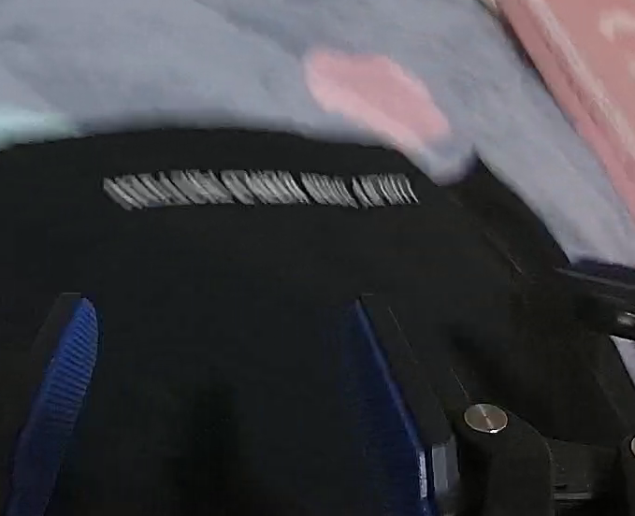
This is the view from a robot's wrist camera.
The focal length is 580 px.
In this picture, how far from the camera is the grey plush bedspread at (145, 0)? roughly 489 millimetres
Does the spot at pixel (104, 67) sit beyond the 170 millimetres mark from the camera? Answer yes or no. yes
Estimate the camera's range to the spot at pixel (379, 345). roughly 108 millimetres
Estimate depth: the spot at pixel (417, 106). roughly 595 millimetres
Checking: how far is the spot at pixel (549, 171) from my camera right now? roughly 651 millimetres
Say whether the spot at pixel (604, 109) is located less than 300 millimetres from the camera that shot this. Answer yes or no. no
